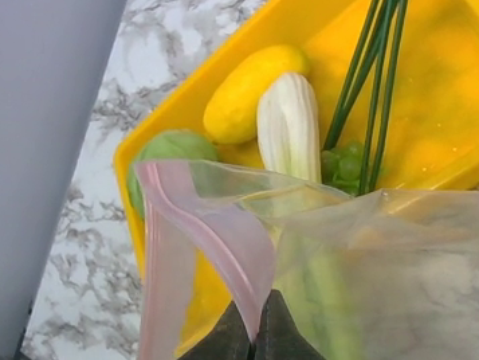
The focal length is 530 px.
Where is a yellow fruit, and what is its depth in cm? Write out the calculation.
Location: (232, 106)
Edge pixels: (213, 140), (290, 46)
Apparent span = √((290 - 213)² + (140 - 46)²) = 122 px
Real span ≈ 11.2 cm
Depth = focal length × real span / apparent span = 530 × 11.2 / 122 = 48.7 cm
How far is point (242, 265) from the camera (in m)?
0.13
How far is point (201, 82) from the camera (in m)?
0.51
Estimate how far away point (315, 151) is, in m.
0.41
